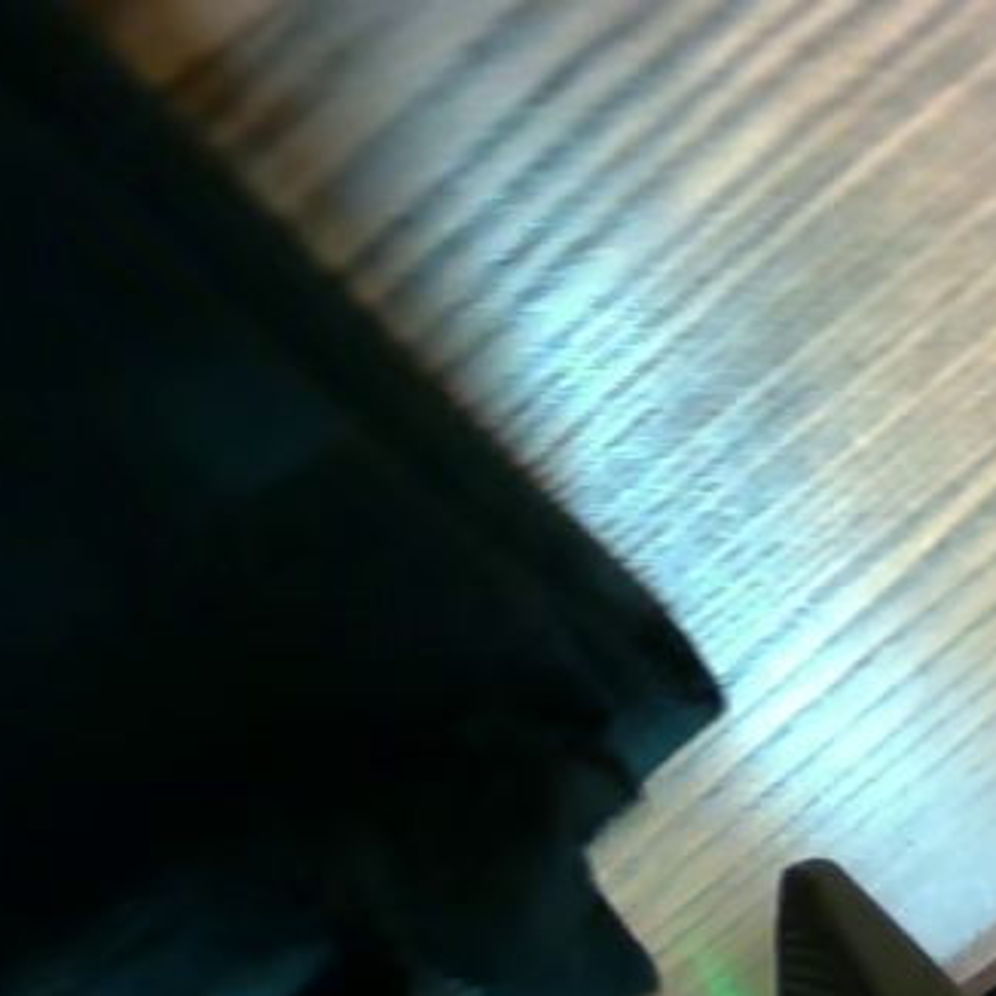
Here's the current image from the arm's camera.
The gap between the jaw tips and the black fabric at [181, 698] is about 48 mm.
